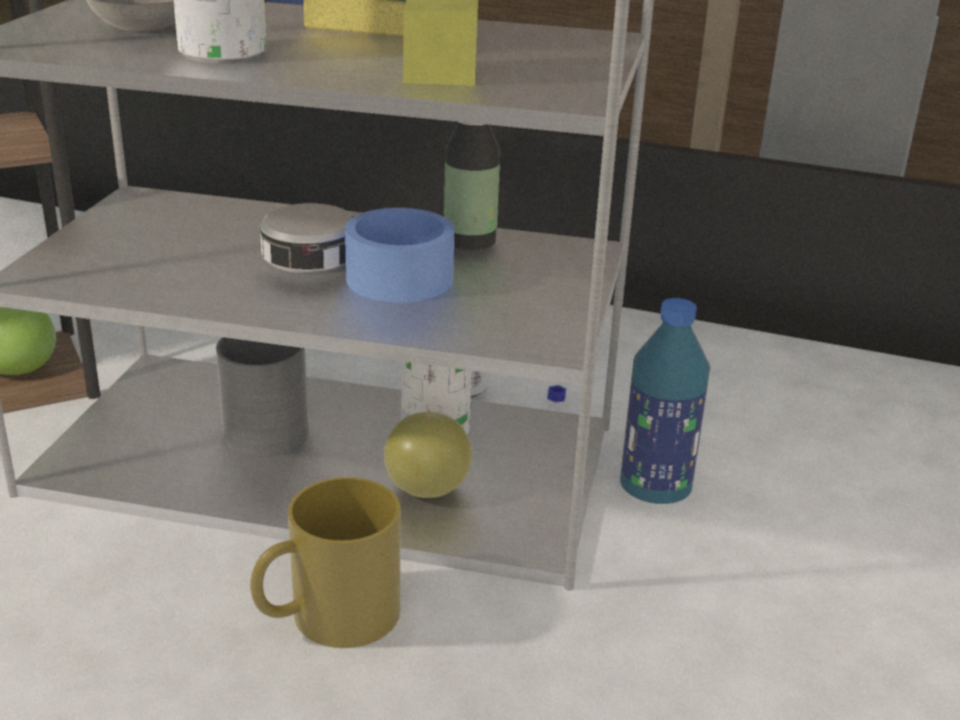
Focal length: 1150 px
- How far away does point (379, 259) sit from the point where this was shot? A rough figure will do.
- Point (379, 259) sits about 941 millimeters away.
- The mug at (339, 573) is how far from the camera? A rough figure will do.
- Approximately 856 millimeters.
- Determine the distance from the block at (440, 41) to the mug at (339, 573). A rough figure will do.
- Roughly 395 millimeters.
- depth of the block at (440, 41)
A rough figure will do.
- Maybe 814 millimeters.
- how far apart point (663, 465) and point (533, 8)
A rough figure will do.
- They're about 3064 millimeters apart.
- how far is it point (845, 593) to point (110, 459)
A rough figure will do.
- That's roughly 675 millimeters.
